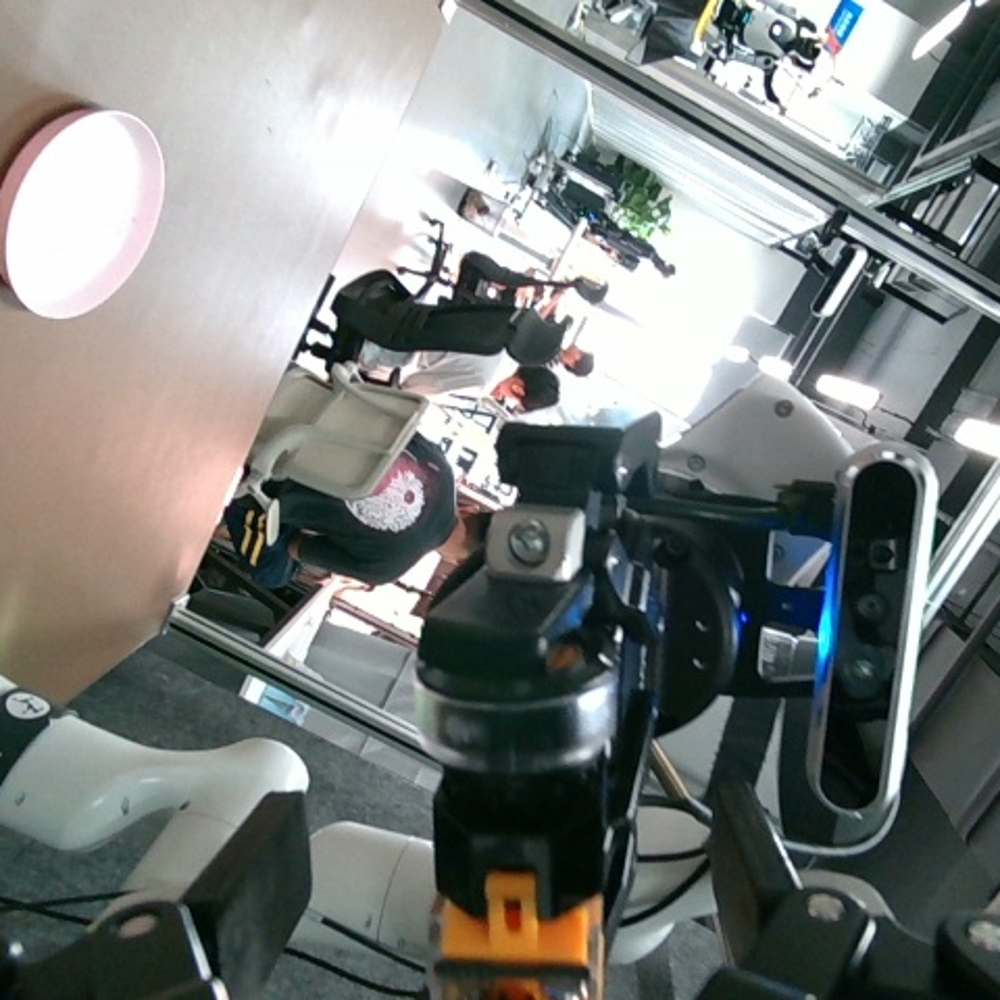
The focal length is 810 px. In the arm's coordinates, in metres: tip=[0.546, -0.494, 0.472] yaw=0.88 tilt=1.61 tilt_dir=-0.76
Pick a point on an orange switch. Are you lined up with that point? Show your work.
Orange switch: pixel (513, 940)
Where the gripper would land if it went straight down: (514, 814)
Offset right in the image ≈ -0.004 m
Offset up in the image ≈ 0.030 m, after correcting for the viewing angle (in raw pixels, the point is below the landing spot)
Image right, in the arm's axes = (cos(yaw), sin(yaw)) = (cos(0.88), sin(0.88)) = (0.637, 0.771)
Image up, in the arm's axes = (-sin(yaw), cos(yaw)) = (-0.771, 0.637)
Move = offset right × image right + offset up × image up = -0.004 × (0.637, 0.771) + 0.030 × (-0.771, 0.637) = (-0.026, 0.016) m
New position = tip + move = (0.546, -0.494) + (-0.026, 0.016) = (0.520, -0.478) m
Distance to move = √((-0.026)² + 0.016²) = 0.031 m
Lined up (within 0.02 m)? 0.031 ≥ 0.02, so no
